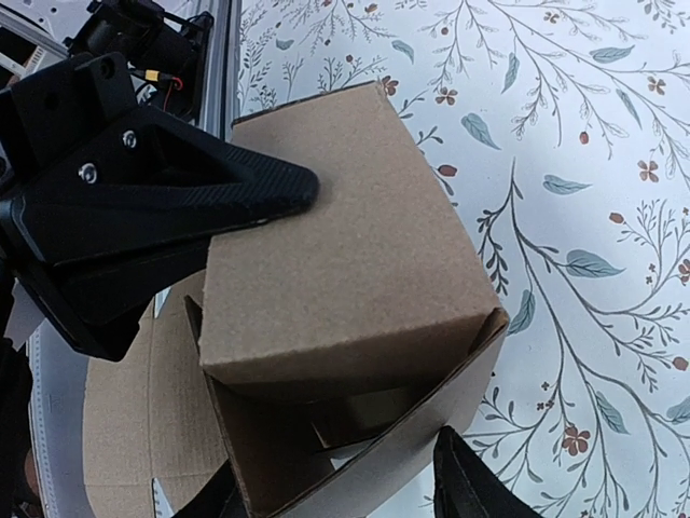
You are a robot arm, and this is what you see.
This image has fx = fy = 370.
[request] Estimate the camera's range to pixel (x=457, y=140).
Options: 132 millimetres | 510 millimetres | 325 millimetres | 207 millimetres
[reply] 207 millimetres
[request] Estimate the camera's range to pixel (x=428, y=213).
Options: 82 millimetres | 377 millimetres | 176 millimetres | 38 millimetres
[reply] 82 millimetres
[request] Estimate the camera's range to pixel (x=358, y=466).
Options: 86 millimetres | 121 millimetres | 61 millimetres
[reply] 61 millimetres
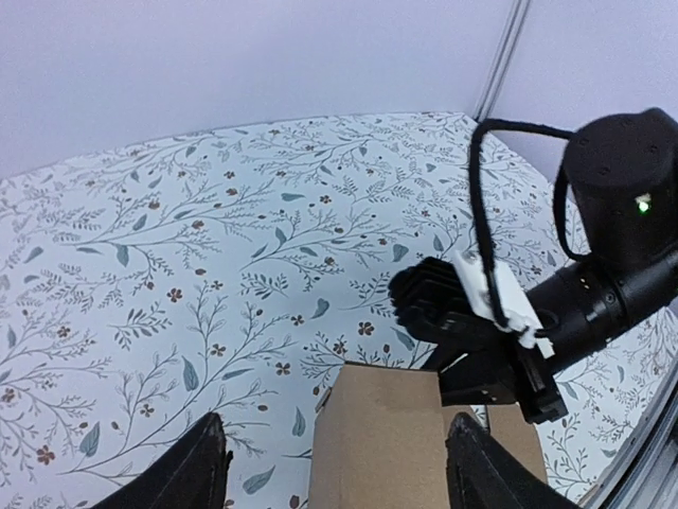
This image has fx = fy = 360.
[request] Estimate the camera's range to pixel (x=377, y=479).
Options: 492 millimetres | 155 millimetres | 276 millimetres | 87 millimetres
[reply] 155 millimetres
[request] Estimate the camera's range to pixel (x=420, y=105).
Options: 749 millimetres | 1080 millimetres
[reply] 749 millimetres
[request] Estimate the camera's range to pixel (x=309, y=428).
Options: 278 millimetres | 499 millimetres | 897 millimetres | 1613 millimetres
[reply] 278 millimetres
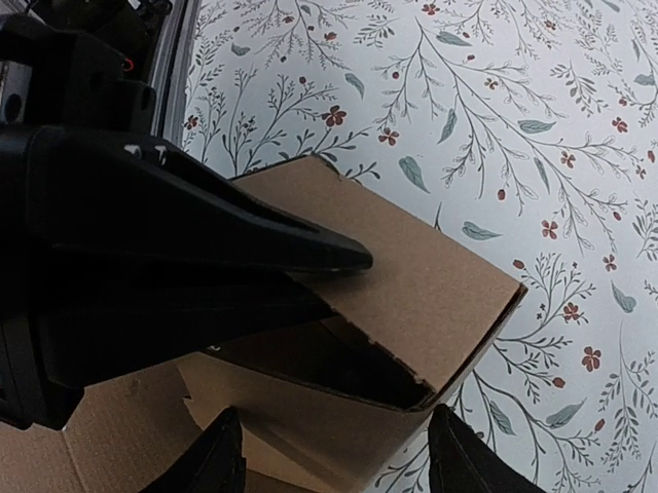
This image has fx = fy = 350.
[request] Estimate the camera's range to pixel (x=565, y=277).
Options: 197 millimetres | 127 millimetres
[reply] 197 millimetres
[request] Estimate the camera's range to pixel (x=395, y=344).
Options: 116 millimetres | 44 millimetres | 28 millimetres | 72 millimetres
[reply] 72 millimetres
[request] Estimate the camera's range to pixel (x=459, y=303).
Options: 85 millimetres | 147 millimetres | 253 millimetres | 49 millimetres
[reply] 85 millimetres
